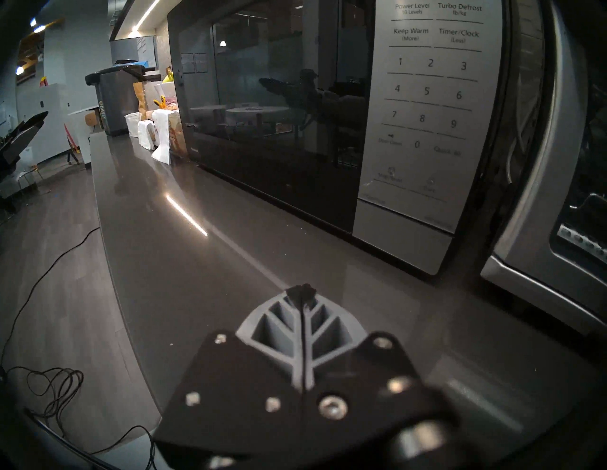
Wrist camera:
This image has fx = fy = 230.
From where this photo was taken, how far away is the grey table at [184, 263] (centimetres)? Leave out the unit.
21.6
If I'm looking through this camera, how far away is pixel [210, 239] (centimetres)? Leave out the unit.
24.9
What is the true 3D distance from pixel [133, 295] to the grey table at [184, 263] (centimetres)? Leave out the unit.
5.3
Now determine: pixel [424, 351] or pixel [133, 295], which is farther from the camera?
pixel [133, 295]
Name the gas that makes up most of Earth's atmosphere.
Nitrogen
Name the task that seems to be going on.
Possibly operating or approaching a microwave
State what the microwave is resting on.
A dark grey countertop
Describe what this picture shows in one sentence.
A robotic gripper with closed grey fingers is held over a dark, shiny countertop with a microwave and another silver appliance on it, and cables lie on the floor to the left.
